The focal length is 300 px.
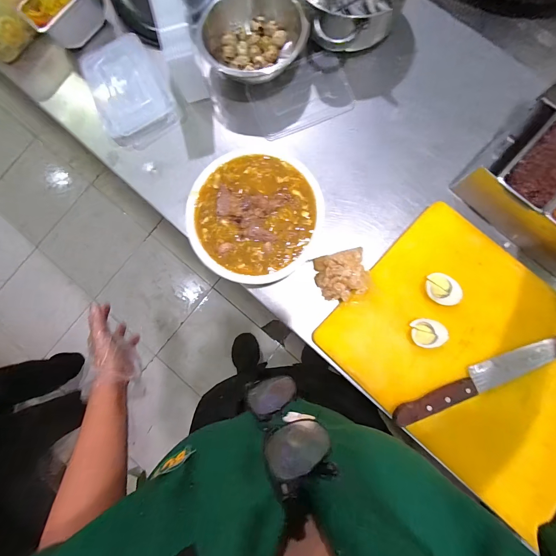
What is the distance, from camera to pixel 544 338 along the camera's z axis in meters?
0.46

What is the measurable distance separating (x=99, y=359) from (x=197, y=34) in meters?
0.54

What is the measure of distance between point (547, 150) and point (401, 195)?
0.19 meters

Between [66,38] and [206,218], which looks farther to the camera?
[66,38]

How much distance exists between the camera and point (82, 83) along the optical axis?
55.0cm

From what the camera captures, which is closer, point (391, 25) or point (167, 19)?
point (167, 19)

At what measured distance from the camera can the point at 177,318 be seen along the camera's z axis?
1.44 metres

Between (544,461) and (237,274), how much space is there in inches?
19.62

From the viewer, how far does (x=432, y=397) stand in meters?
0.45

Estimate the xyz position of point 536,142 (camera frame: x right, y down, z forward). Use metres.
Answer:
(0.362, -0.191, 0.438)

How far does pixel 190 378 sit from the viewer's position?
1.40 m

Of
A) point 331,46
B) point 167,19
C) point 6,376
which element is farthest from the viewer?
point 6,376

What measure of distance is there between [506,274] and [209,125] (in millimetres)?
546

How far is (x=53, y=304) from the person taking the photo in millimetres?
1584

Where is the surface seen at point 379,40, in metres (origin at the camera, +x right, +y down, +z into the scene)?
(0.178, -0.421, 0.538)

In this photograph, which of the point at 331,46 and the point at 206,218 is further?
the point at 331,46

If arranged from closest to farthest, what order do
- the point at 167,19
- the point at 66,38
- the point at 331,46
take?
the point at 167,19
the point at 331,46
the point at 66,38

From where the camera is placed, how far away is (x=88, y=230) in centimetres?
148.8

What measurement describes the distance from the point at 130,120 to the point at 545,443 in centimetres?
83.4

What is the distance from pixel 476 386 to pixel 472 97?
0.48 meters

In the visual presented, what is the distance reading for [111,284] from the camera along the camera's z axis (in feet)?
4.87

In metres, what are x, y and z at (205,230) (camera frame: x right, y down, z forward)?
(-0.109, -0.071, 0.447)

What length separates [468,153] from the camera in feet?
1.71
